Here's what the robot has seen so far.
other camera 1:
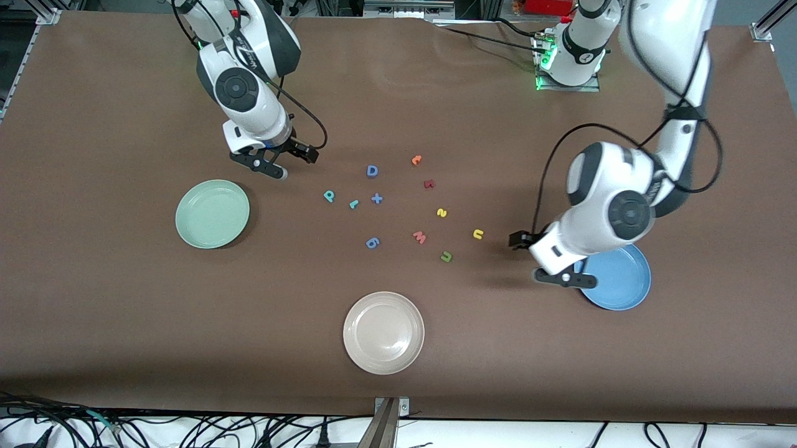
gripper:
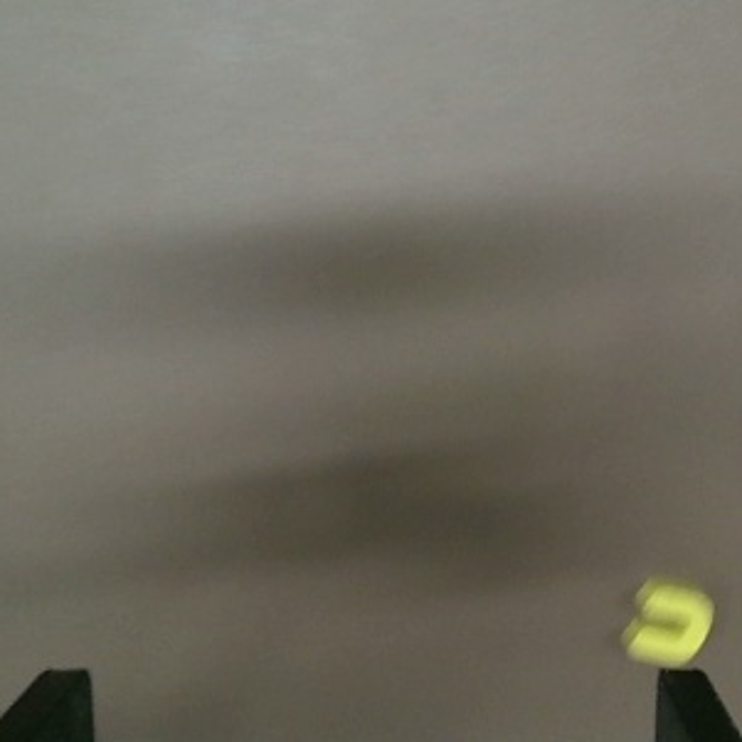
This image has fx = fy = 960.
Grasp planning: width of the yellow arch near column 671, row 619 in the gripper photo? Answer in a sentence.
Width-wise, the yellow arch near column 671, row 619 in the gripper photo comes in at 1.1 inches.
